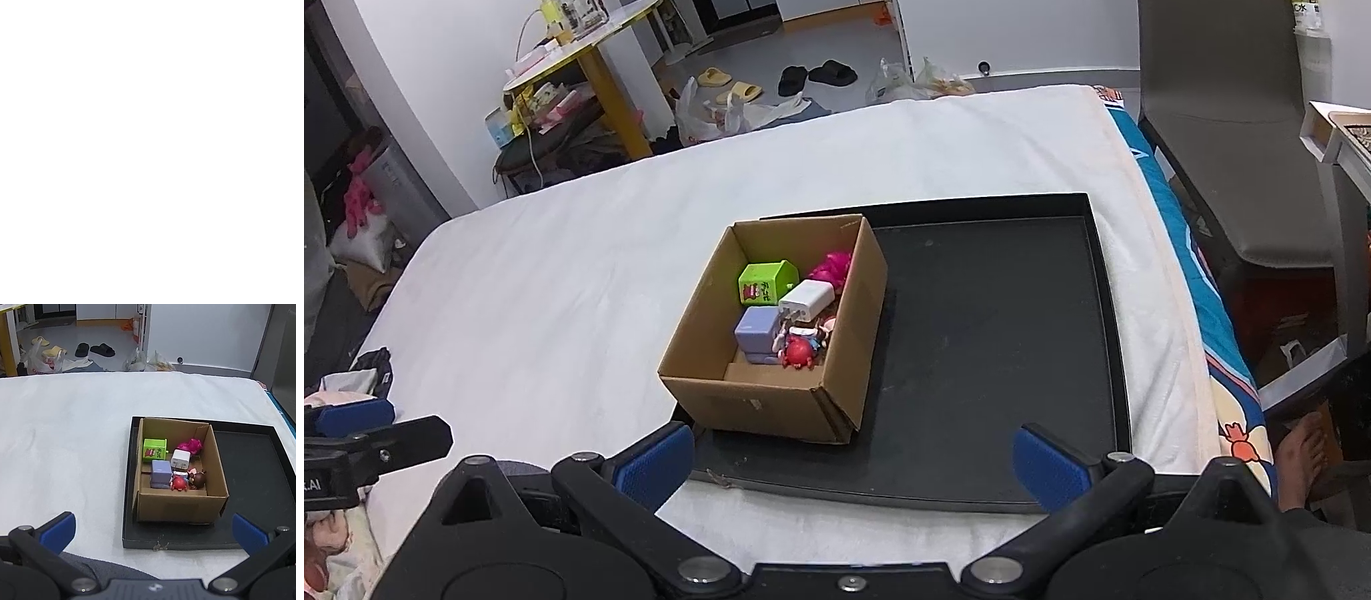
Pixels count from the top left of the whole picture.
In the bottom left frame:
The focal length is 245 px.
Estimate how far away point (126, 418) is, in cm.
69.4
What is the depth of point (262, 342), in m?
1.71
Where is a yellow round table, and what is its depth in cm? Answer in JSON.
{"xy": [2, 308], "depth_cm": 85.6}
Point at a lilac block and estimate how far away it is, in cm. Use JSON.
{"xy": [160, 473], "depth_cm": 48.7}
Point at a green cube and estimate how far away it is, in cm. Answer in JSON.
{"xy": [154, 450], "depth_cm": 52.9}
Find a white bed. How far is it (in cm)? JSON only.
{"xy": [12, 450], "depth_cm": 57.5}
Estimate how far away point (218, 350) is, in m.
1.78
